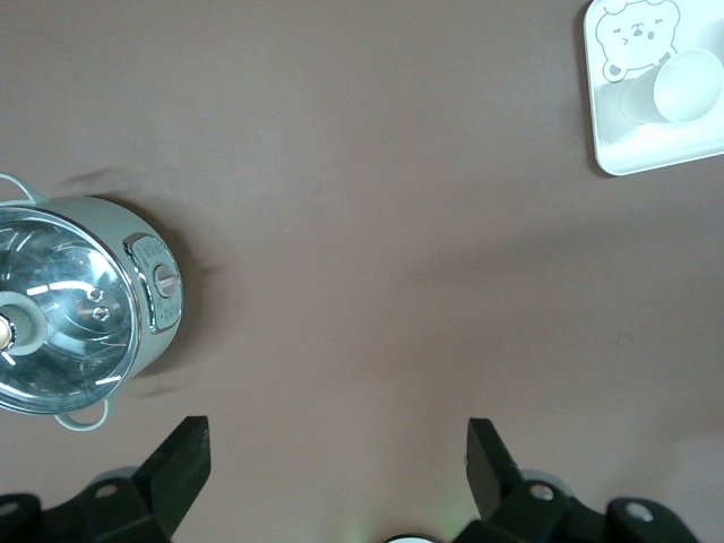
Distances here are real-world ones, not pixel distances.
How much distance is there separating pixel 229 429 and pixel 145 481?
0.594m

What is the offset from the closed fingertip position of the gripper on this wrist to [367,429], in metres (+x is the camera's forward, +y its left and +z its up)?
(0.497, -0.013, -0.169)

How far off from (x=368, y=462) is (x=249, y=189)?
0.442 meters

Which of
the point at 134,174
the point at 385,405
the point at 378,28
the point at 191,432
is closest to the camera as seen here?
the point at 191,432

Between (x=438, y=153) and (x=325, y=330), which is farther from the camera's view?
(x=325, y=330)

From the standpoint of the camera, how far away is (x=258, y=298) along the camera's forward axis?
0.618 meters

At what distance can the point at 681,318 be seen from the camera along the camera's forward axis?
0.623 meters

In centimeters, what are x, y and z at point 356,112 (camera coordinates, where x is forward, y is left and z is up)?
(56.4, 1.1, 21.1)

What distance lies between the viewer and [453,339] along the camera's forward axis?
0.630 meters

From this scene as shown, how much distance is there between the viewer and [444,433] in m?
0.663

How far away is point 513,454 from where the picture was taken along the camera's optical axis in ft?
2.197

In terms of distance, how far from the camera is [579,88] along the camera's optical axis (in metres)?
0.557

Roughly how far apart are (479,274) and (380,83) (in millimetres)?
285

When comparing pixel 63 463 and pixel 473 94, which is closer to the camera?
pixel 473 94

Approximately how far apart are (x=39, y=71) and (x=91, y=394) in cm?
41.1

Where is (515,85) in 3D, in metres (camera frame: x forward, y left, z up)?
(0.556, -0.191, 0.244)

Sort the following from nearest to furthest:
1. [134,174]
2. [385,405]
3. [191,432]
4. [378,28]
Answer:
[191,432], [378,28], [134,174], [385,405]

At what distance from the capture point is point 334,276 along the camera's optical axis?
0.611 meters

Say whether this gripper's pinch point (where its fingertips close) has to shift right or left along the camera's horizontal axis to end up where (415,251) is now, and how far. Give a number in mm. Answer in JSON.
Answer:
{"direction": "right", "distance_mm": 79}

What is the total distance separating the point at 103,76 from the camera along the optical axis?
55.4 centimetres

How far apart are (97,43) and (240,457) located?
1.980 feet

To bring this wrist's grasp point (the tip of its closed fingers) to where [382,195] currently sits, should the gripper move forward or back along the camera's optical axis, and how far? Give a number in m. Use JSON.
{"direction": "forward", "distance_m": 0.422}

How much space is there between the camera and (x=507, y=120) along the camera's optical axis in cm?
56.6

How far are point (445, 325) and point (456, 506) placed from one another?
303mm

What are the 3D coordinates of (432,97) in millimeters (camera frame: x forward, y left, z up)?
(560, -86, 229)

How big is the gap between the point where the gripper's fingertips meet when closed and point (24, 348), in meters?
0.450
